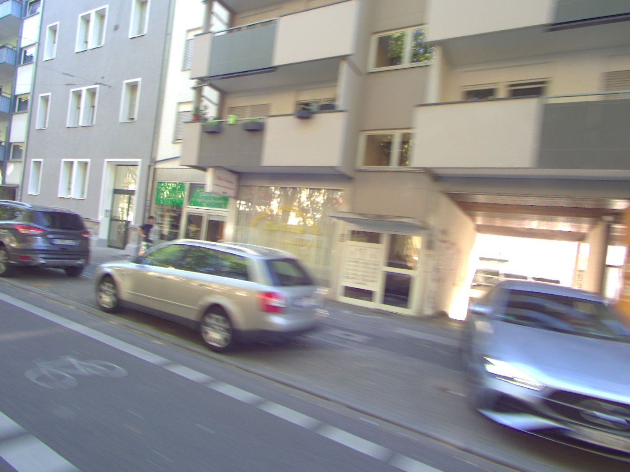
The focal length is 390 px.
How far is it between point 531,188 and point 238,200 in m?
8.68

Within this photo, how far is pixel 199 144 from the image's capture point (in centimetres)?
1239

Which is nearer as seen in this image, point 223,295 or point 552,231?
point 223,295

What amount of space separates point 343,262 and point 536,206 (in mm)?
5220

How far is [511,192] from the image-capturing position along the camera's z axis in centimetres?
947

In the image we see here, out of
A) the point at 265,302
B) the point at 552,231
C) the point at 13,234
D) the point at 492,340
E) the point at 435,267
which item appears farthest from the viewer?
the point at 552,231

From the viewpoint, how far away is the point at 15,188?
68.3 ft

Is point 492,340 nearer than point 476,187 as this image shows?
Yes

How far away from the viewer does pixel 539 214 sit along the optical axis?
11.9m

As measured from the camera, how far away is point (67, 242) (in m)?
8.87

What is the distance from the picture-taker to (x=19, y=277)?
8.78 m

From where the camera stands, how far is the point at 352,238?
1162cm

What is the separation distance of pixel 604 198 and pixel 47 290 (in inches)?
470

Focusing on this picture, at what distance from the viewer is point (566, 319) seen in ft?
18.0

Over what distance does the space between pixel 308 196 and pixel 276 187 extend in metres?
1.20

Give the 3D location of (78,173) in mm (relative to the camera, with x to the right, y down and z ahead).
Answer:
(-11274, -2890, 18028)

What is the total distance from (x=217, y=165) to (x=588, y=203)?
9722 millimetres

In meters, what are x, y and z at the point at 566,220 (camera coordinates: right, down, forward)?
(7.66, -0.46, 12.32)

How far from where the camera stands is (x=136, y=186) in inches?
615

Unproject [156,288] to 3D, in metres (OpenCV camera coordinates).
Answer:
(-2.46, 0.78, 5.88)

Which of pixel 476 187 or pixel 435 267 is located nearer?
pixel 476 187

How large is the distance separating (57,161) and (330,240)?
1535 cm

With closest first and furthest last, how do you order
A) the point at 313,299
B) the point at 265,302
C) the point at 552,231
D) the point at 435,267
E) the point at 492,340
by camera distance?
the point at 492,340
the point at 265,302
the point at 313,299
the point at 435,267
the point at 552,231
